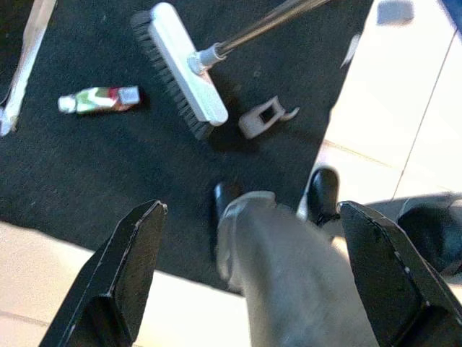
Need to know how long the small bottle @ [98, 100] is before moving on.
roughly 16.5 cm
Can the hand, opened 2.5 cm, get around the small bottle @ [98, 100]? (yes/no)
no
